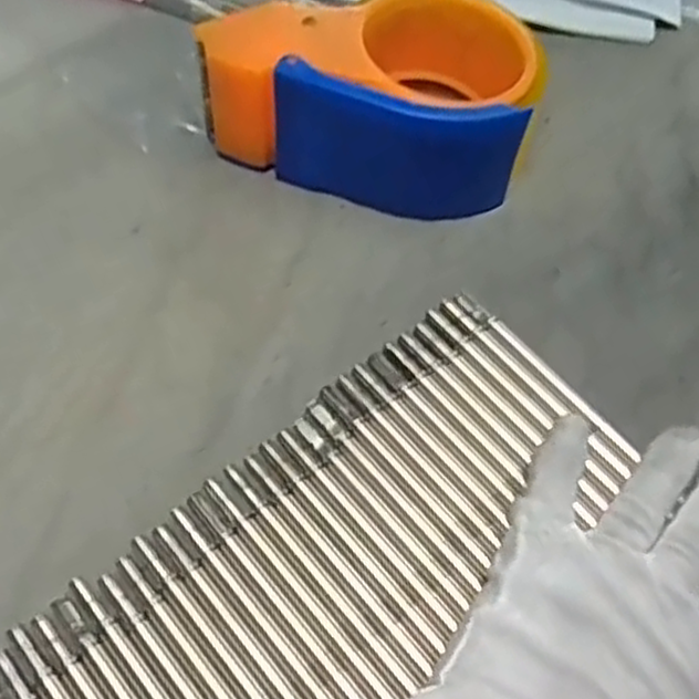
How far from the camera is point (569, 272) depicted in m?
0.358

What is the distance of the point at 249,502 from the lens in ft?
0.977

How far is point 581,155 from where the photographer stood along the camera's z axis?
0.392 meters

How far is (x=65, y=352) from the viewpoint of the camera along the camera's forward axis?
330 mm

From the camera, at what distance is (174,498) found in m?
0.298

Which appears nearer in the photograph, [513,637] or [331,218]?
[513,637]

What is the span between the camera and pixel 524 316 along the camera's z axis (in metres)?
0.343

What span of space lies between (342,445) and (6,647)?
0.132m

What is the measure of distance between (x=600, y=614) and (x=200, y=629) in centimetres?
12.9

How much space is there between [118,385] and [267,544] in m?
0.088

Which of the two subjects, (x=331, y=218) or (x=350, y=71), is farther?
(x=331, y=218)

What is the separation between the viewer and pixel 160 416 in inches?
12.44

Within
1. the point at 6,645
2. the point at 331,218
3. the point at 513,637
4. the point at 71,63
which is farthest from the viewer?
the point at 71,63

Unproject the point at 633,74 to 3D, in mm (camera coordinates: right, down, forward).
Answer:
(145, -140, 420)

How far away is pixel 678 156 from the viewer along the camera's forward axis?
1.282 ft

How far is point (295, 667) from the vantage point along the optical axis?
26.9 centimetres

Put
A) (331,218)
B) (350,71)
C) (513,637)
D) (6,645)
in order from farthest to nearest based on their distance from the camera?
(331,218) → (350,71) → (6,645) → (513,637)

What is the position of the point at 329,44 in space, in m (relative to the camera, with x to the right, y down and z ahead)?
(-0.008, -0.124, 0.339)

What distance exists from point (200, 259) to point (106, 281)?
4.0cm

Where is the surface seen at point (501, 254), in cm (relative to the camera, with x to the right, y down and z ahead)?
(6.6, -4.1, 35.9)

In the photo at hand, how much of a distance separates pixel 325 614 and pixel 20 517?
0.115 meters

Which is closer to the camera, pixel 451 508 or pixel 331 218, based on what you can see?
pixel 451 508

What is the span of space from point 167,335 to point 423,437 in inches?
4.37
